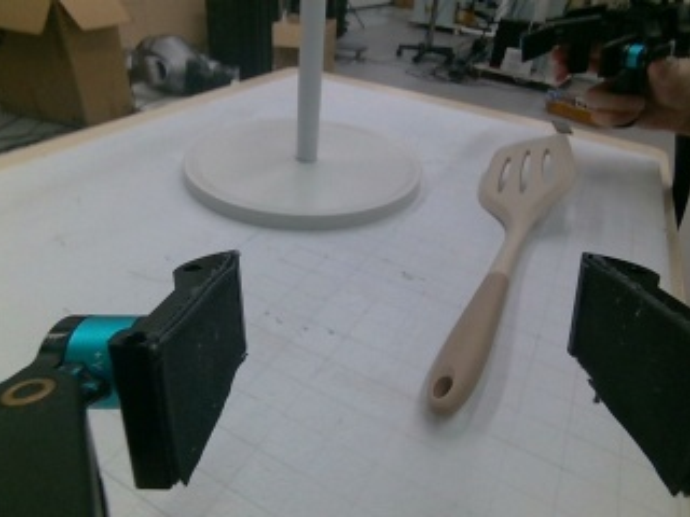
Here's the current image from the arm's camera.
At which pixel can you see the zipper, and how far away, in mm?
No zipper in view, so I can't say.
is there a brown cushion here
No.
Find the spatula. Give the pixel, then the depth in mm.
x=503, y=268, 310 millimeters
